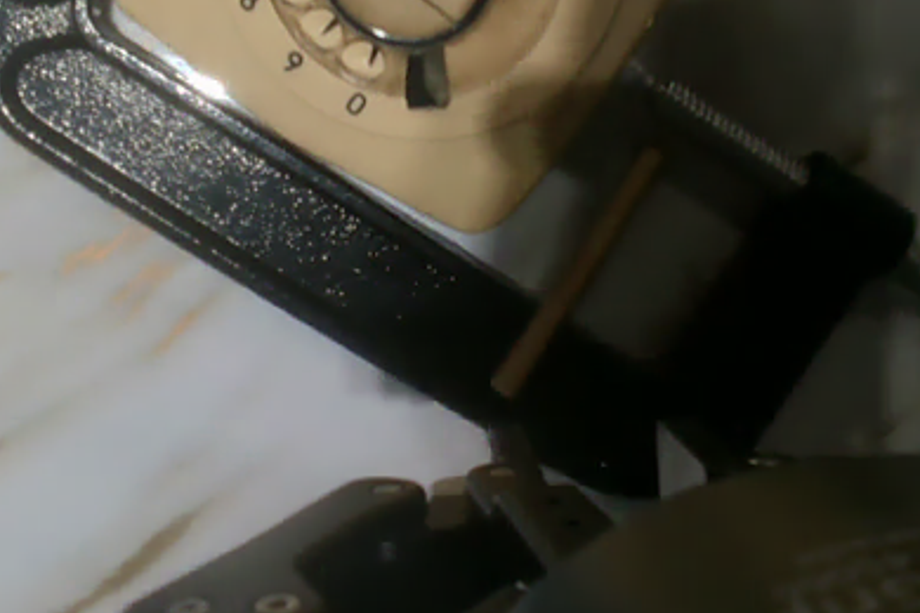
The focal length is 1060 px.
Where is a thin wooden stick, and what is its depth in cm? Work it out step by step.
Location: (515, 371)
Edge pixels: (500, 393), (657, 155)
Span in pixels = √((657 − 500)² + (393 − 155)²) = 285 px
True span ≈ 9.4 cm
Depth = focal length × true span / span in pixels = 1060 × 9.4 / 285 = 35.0 cm
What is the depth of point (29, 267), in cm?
34.4
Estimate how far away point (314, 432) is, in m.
0.35
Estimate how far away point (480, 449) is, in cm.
36.0
